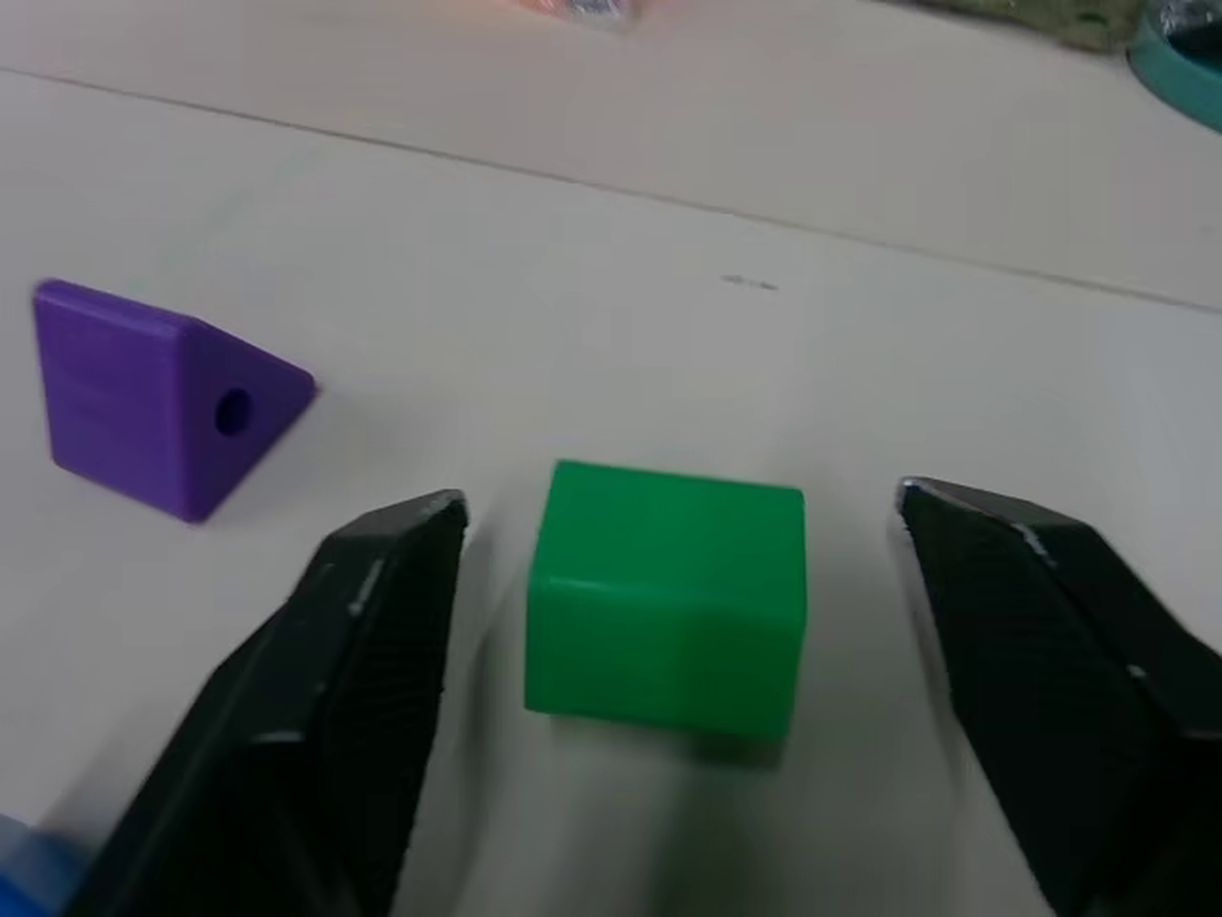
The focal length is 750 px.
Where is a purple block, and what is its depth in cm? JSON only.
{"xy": [153, 400], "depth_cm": 11.0}
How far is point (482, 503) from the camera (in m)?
0.120
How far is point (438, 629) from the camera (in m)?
0.089
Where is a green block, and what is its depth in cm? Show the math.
Location: (665, 595)
Opposite edges: (528, 587), (805, 620)
Size in the image = √((805 − 528)² + (620 − 587)²) = 279 px
True size ≈ 3.0 cm
Distance = focal length × true size ÷ size in the image = 750 × 3.0 ÷ 279 = 8.1 cm
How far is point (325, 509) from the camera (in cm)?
12.0
